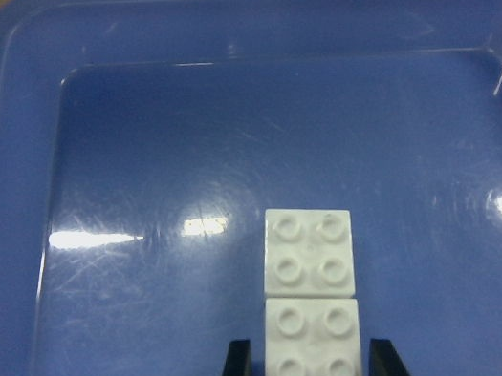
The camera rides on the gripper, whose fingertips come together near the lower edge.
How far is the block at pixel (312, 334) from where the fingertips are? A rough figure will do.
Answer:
0.02 meters.
